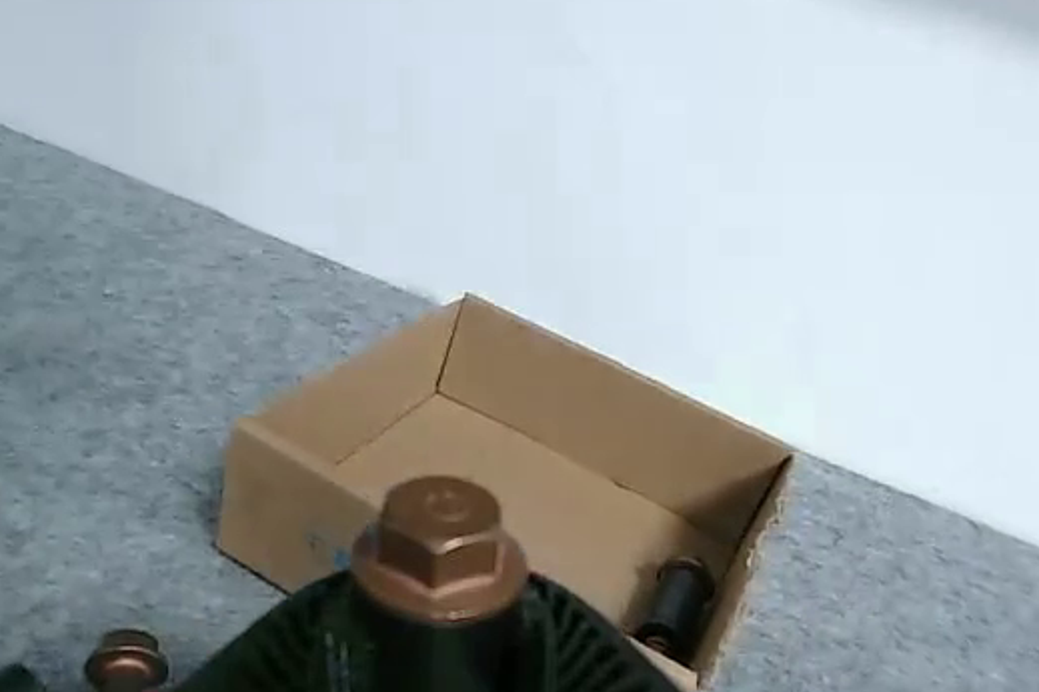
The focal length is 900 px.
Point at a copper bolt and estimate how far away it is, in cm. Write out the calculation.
Pixel: (437, 559)
Edge pixels: (408, 613), (486, 493)
Apparent size = √((486 − 408)² + (613 − 493)²) = 143 px
Real size ≈ 1.7 cm
Depth = focal length × real size ÷ apparent size = 900 × 1.7 ÷ 143 = 10.7 cm
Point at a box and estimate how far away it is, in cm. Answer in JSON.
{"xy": [619, 477], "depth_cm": 38.1}
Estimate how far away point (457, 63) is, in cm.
43.6
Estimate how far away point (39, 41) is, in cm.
51.4
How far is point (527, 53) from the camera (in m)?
0.422
